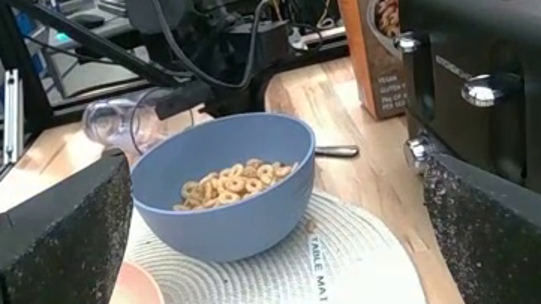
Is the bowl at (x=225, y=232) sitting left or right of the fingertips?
Left

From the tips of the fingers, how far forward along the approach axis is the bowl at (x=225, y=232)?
Roughly 17 cm

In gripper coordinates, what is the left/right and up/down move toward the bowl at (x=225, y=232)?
2 cm left; 14 cm down

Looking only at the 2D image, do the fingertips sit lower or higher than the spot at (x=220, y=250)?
Higher

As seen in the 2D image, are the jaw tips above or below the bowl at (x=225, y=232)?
Above

